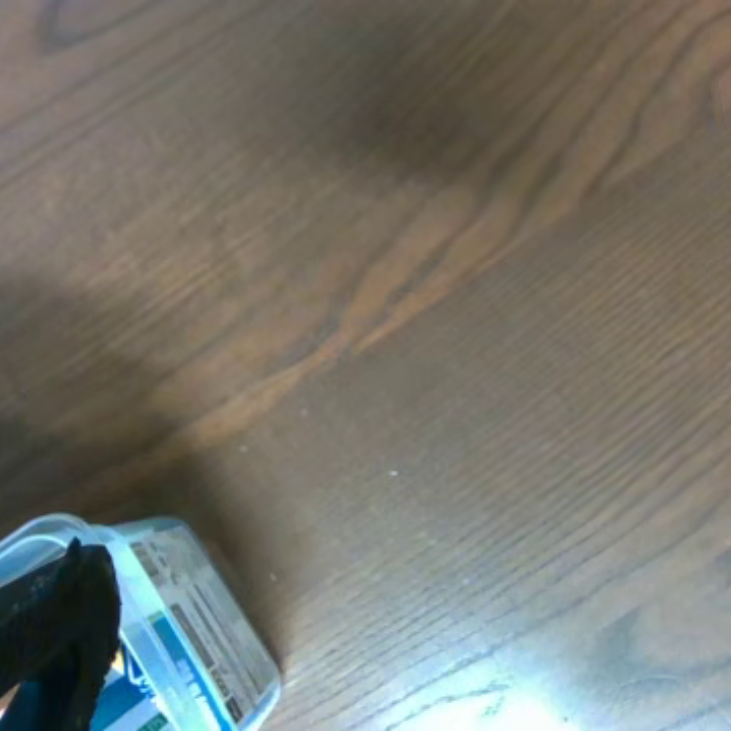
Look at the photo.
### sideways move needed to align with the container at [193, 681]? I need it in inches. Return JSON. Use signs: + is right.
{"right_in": -4.1}

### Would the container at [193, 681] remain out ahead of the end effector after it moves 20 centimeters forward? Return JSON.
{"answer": false}

